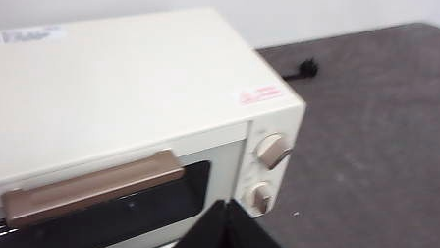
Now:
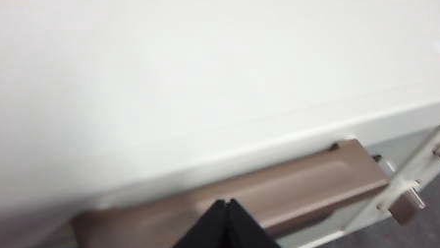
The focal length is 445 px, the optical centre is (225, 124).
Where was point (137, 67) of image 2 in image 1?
[41, 122]
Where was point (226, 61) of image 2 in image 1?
[93, 115]
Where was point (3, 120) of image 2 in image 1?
out of view
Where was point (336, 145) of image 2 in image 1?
[156, 153]
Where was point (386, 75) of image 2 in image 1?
[191, 113]
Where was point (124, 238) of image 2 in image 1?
[25, 202]
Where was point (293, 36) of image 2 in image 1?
[138, 97]
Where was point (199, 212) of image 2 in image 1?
[67, 189]
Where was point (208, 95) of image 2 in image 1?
[78, 133]
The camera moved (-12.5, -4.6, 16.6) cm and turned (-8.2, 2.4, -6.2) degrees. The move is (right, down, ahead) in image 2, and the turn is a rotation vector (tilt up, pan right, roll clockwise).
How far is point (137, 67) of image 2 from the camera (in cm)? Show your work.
Same point in image 1: (41, 122)
Lens distortion: small
Without the rotation = (41, 122) rotated by (8.2, -2.4, 6.2) degrees = (21, 36)
Shift in x = 21 - 137 = -116 px
Pixels from centre = 21 - 225 = -204 px
Depth = (focal length · move right - pixels from centre · move ahead) / shift = (445 · (-12.5) - (-204) · 16.6) / (-116) = (-5562.5 - (-3386.4)) / (-116) = -2176.1 / (-116) = 18.8 cm
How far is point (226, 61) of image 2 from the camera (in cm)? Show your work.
Same point in image 1: (93, 115)
Lens distortion: small
Without the rotation = (93, 115) rotated by (8.2, -2.4, 6.2) degrees = (76, 34)
Shift in x = 76 - 226 = -150 px
Pixels from centre = 76 - 225 = -149 px
Depth = (focal length · move right - pixels from centre · move ahead) / shift = (445 · (-12.5) - (-149) · 16.6) / (-150) = (-5562.5 - (-2473.4)) / (-150) = -3089.1 / (-150) = 20.6 cm
